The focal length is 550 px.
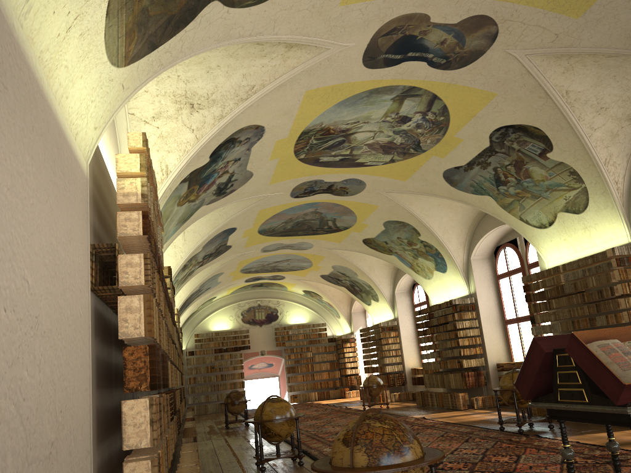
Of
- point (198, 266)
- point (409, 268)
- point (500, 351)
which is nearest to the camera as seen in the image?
point (500, 351)

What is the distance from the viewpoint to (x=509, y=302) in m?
19.3

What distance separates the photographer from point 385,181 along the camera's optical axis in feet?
55.7

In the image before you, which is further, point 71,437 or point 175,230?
point 175,230

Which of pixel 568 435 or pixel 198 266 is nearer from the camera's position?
pixel 568 435

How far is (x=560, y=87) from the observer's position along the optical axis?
11108mm

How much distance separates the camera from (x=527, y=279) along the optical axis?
15.2 m

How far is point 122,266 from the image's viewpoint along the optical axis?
599cm

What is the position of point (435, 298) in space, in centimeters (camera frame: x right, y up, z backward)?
(501, -213, -2284)

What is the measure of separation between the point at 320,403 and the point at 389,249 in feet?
39.4

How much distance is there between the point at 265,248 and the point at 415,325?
867 cm

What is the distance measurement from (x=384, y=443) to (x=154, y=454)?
263 centimetres

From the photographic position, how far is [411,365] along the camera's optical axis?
88.0 ft

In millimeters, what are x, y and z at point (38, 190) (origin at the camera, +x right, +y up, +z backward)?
(-1871, 384, -3691)

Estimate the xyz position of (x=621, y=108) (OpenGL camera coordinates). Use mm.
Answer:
(6498, 2961, -11604)

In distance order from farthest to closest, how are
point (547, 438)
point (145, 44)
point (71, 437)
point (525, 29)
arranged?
point (547, 438)
point (525, 29)
point (145, 44)
point (71, 437)

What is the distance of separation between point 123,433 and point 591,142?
11.2 meters

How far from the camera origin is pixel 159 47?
243 inches

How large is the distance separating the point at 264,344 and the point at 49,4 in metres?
32.6

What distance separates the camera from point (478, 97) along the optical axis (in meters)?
11.9

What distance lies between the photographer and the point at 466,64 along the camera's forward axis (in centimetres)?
1082

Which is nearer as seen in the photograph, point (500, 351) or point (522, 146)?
point (522, 146)

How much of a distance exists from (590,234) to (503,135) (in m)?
3.48
